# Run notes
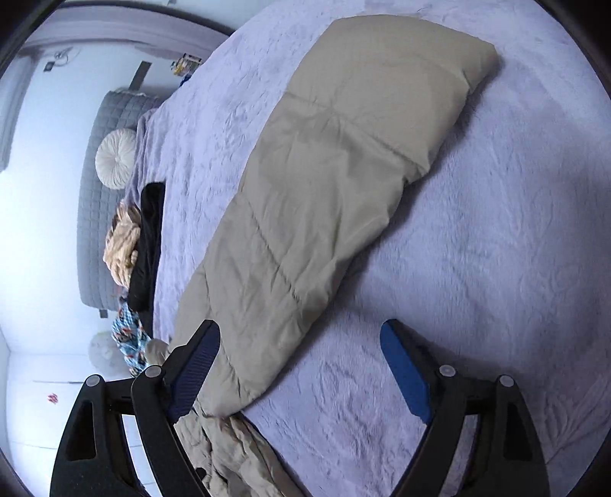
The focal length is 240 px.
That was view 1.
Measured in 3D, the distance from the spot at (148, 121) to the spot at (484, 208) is 1579 millimetres.
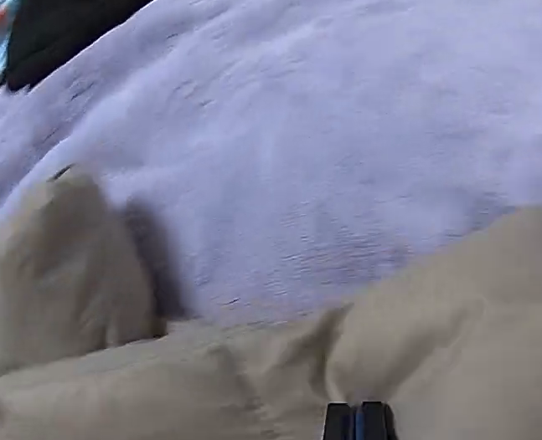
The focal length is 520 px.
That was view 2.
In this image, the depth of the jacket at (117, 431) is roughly 144 millimetres.
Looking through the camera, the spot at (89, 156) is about 299 millimetres away.
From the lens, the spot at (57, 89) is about 341 millimetres away.
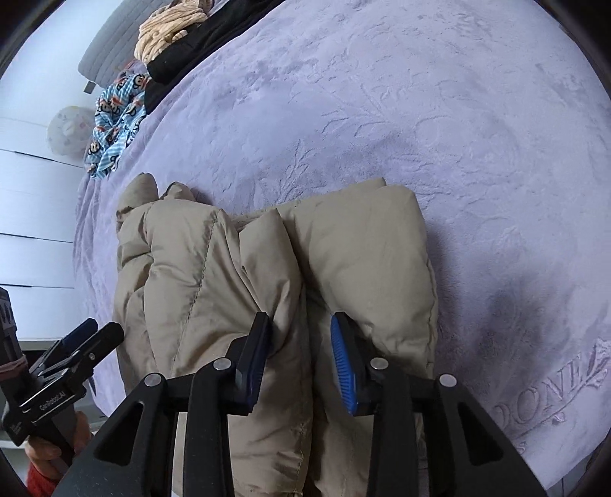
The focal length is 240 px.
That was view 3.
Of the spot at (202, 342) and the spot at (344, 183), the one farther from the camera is the spot at (344, 183).
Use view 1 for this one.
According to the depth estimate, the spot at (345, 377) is 127 millimetres from the camera.
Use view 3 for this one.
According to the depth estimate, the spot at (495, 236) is 127 millimetres from the camera.
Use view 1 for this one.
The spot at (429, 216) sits 95 millimetres from the camera.
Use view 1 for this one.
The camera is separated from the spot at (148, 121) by 1015 millimetres.
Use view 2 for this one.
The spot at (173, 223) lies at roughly 234 millimetres from the camera.
